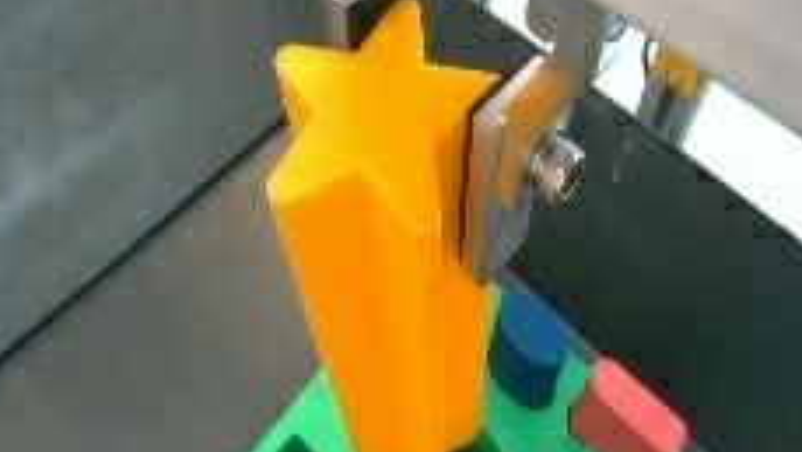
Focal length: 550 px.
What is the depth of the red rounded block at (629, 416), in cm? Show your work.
Physical size ≈ 4.9 cm
Edge pixels: (596, 451), (650, 396)
Size in the image = sqrt((650 - 596)^2 + (451 - 396)^2) = 77 px
Distance from the camera = focal length * physical size / size in the image = 550 * 4.9 / 77 = 35.0 cm
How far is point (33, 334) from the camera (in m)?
0.471
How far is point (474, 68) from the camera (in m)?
0.461
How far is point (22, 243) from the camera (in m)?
0.462
